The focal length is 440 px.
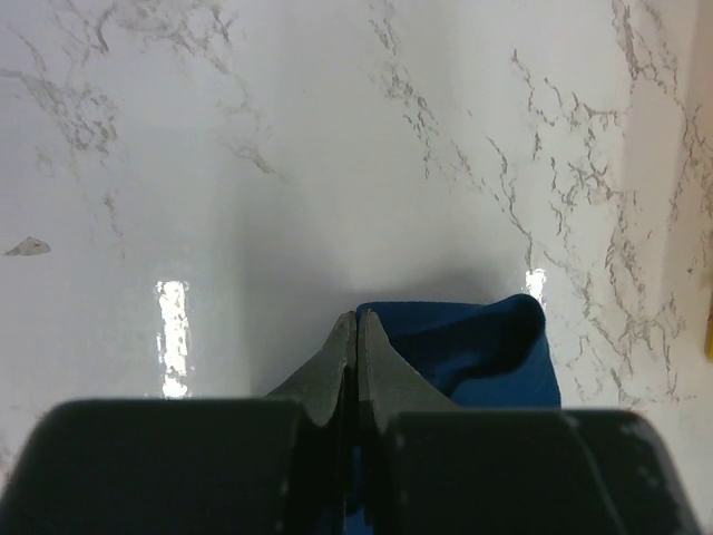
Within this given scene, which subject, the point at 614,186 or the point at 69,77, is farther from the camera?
the point at 614,186

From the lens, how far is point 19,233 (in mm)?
131

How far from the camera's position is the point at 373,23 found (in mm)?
147

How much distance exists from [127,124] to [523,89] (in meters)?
0.138

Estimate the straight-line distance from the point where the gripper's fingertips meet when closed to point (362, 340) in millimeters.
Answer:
34

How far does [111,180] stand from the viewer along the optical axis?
135mm

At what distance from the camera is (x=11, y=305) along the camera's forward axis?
0.134 m

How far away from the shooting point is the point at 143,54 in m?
0.133

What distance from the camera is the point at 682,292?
0.194 meters

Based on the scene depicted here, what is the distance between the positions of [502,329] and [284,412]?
0.150 meters

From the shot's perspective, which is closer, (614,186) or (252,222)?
(252,222)

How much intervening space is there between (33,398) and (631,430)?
16.7 centimetres

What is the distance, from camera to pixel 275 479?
0.031 m

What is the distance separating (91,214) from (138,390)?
6.0cm

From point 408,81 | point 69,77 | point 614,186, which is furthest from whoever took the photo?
point 614,186

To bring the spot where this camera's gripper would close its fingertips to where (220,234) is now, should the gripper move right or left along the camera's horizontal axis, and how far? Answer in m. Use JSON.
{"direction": "left", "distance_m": 0.046}

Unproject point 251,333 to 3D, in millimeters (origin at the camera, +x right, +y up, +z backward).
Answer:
(-39, -22, -152)

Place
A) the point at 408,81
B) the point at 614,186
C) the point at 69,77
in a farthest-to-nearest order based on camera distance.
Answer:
the point at 614,186
the point at 408,81
the point at 69,77

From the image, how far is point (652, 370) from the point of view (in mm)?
196

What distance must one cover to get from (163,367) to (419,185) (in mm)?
109

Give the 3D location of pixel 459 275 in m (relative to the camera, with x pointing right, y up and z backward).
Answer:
(0.037, -0.002, -0.167)

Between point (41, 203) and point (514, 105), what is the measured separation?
16.3 cm

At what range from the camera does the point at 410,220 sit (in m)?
0.160

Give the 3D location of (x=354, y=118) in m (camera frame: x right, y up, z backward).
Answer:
(-0.003, 0.052, -0.150)

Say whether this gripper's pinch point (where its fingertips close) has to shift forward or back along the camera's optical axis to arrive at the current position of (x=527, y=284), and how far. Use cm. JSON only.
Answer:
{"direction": "forward", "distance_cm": 2.6}

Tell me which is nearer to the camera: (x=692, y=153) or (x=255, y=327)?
(x=255, y=327)

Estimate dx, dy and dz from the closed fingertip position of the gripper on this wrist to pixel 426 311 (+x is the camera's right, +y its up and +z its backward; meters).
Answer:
(0.025, 0.003, -0.015)
